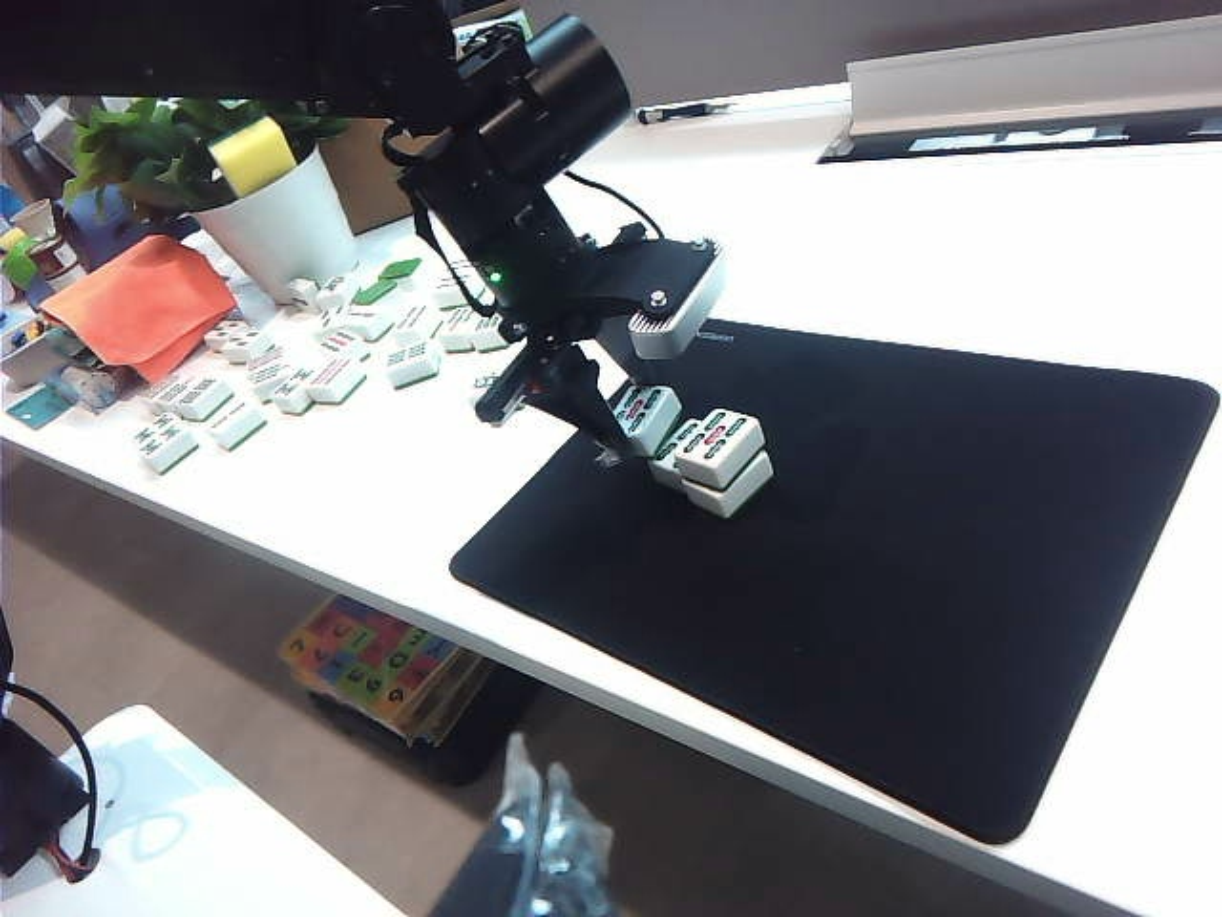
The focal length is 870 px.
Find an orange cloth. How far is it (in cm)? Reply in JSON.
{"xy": [144, 298], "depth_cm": 93.9}
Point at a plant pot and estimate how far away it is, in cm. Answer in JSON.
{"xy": [298, 218], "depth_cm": 92.8}
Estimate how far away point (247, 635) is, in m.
1.778
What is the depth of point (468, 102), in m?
0.415
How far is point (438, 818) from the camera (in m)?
1.302
